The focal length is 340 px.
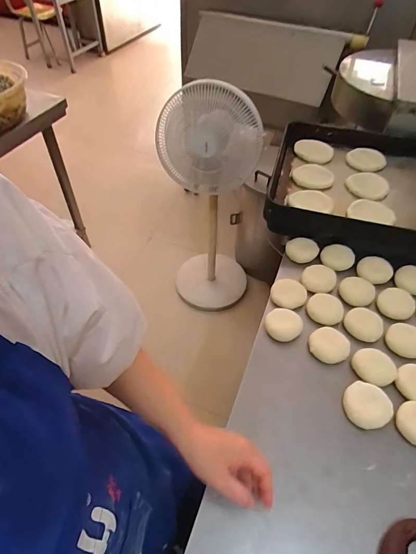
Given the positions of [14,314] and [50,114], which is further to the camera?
[50,114]

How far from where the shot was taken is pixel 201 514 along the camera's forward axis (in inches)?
17.85

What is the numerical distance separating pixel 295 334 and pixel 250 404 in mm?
161

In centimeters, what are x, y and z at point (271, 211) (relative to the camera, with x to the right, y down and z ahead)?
(14.1, -14.4, 76.5)

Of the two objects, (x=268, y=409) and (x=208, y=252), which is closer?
(x=268, y=409)

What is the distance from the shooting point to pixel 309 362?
1.967ft

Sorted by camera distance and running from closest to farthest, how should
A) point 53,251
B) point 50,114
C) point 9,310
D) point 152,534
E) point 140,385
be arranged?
1. point 9,310
2. point 53,251
3. point 140,385
4. point 152,534
5. point 50,114

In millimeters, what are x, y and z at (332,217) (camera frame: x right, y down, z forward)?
(263, -124, 730)

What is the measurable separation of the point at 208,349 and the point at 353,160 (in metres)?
1.299

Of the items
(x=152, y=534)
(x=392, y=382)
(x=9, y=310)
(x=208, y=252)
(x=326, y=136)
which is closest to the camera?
(x=9, y=310)

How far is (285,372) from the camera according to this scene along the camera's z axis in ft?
1.899

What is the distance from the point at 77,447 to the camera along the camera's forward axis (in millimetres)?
291

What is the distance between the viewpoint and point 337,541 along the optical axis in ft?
1.411

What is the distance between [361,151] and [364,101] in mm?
207

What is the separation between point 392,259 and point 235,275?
1.079 meters

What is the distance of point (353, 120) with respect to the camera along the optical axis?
1.154 m

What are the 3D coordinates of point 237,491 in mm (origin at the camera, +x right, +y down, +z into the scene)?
(36, 262, 400)

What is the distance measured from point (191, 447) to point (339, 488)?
0.232m

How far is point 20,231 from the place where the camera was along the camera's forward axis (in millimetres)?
245

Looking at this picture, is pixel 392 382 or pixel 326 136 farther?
pixel 326 136

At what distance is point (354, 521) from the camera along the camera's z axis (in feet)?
1.456

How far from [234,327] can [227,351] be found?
157 mm

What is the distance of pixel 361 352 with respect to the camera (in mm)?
593
